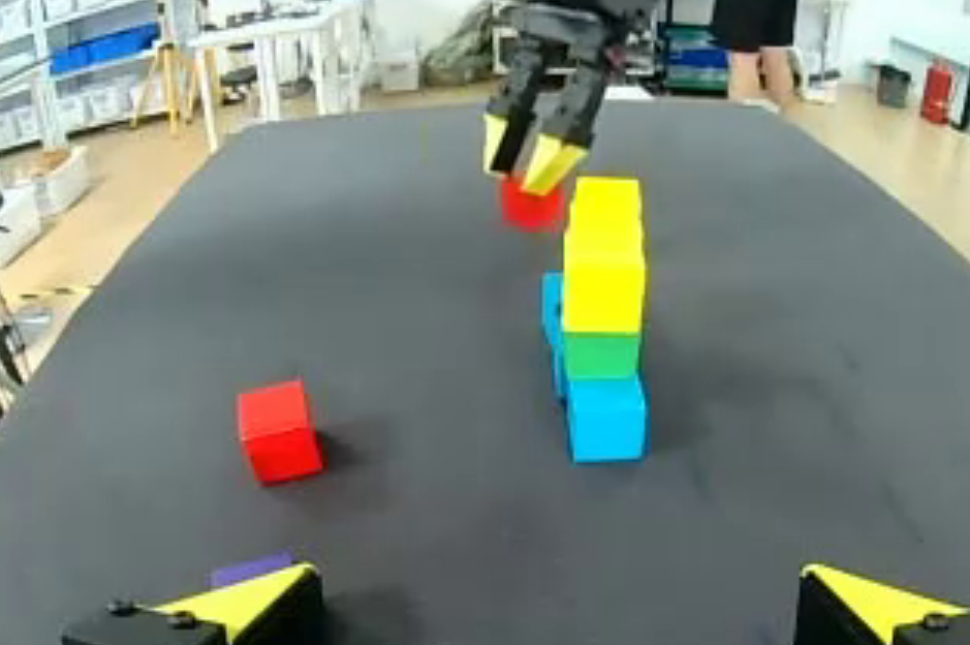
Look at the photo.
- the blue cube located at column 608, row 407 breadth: 32 mm
